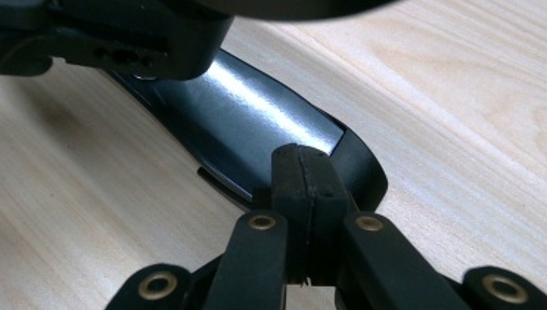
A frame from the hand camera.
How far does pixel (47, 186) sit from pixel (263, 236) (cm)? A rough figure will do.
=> Roughly 11 cm
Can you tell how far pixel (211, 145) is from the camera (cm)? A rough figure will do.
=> Roughly 12 cm
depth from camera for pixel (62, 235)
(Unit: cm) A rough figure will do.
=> Roughly 12 cm
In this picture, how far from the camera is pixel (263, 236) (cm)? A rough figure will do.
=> Roughly 7 cm
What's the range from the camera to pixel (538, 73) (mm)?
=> Roughly 150 mm
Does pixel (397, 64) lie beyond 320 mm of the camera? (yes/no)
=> No
